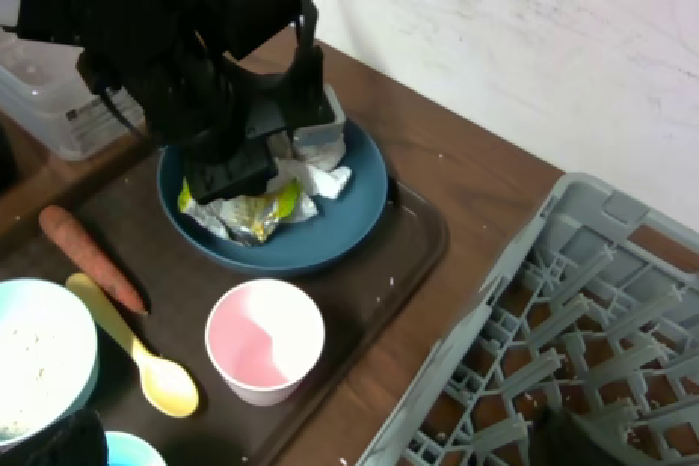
If I flick the carrot sideways toward whichever left-or-right border of the image is closest, does it go right or left? Answer in JSON.
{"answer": "left"}
Sweeping upward from the bottom border of the picture, would the carrot be reached after the pinkish-white cup? Answer in JSON.
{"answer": "yes"}
To slide the carrot toward the centre of the photo, which side of it should you push on, right or left? Answer in JSON.
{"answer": "left"}
